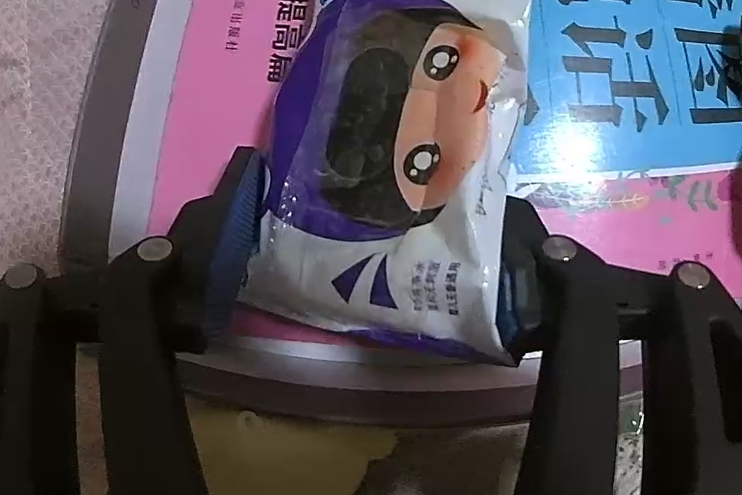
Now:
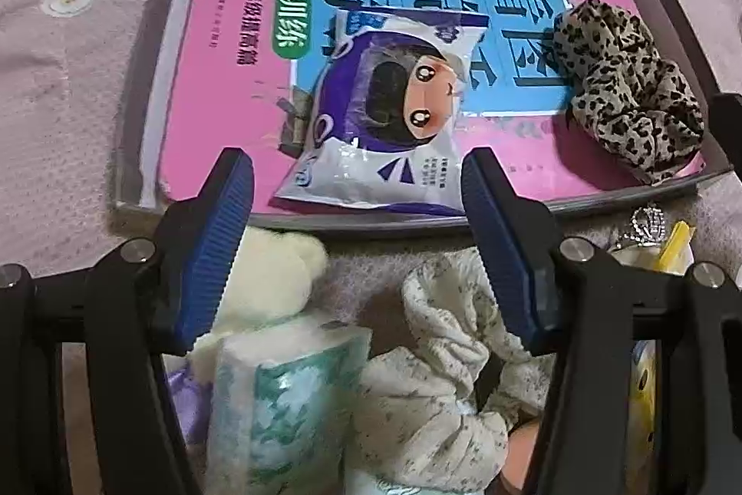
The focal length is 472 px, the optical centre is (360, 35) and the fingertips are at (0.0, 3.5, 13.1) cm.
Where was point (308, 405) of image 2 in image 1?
out of view
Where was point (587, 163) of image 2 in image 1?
out of view
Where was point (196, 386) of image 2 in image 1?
out of view
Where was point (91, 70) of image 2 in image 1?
[59, 76]
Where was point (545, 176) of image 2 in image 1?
[713, 266]
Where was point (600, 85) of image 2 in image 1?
out of view
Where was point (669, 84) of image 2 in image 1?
out of view
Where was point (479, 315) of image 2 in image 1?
out of view
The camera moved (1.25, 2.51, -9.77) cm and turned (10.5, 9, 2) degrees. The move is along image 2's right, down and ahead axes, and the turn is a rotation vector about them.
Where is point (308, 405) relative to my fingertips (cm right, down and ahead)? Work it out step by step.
In image 1: out of view, so can't triangulate
Depth ≈ 10.5 cm
Right of the camera ≈ -1.5 cm
Down from the camera ≈ 10.7 cm
From the fingertips = (right, down, depth) − fingertips = (-1.5, 10.7, 10.5) − (0.0, 3.5, 13.1) = (-1.5, 7.2, -2.6) cm
Between the fingers? no
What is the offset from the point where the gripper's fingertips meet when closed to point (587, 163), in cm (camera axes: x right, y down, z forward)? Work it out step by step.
In image 1: out of view, so can't triangulate
Depth ≈ 21.3 cm
Right of the camera ≈ 11.5 cm
Down from the camera ≈ 6.4 cm
From the fingertips = (right, down, depth) − fingertips = (11.5, 6.4, 21.3) − (0.0, 3.5, 13.1) = (11.5, 2.9, 8.2) cm
Between the fingers? no
